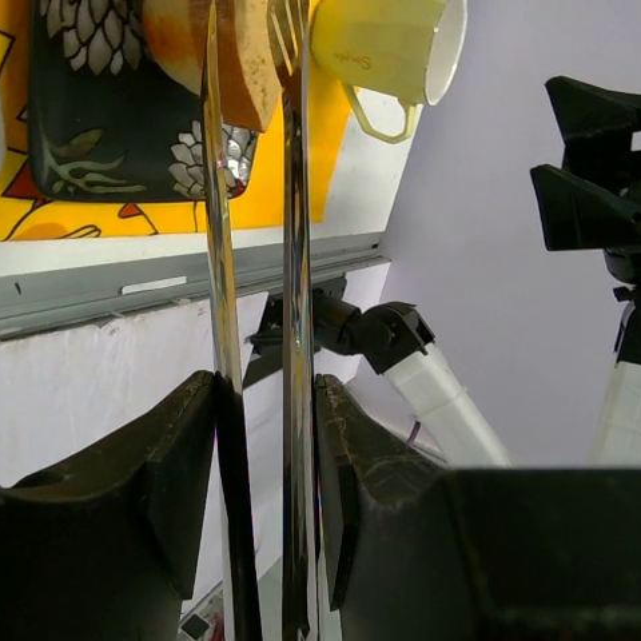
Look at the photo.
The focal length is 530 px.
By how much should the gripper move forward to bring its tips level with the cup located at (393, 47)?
33.6 cm.
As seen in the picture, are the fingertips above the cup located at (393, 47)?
No.
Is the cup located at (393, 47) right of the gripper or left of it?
Right.
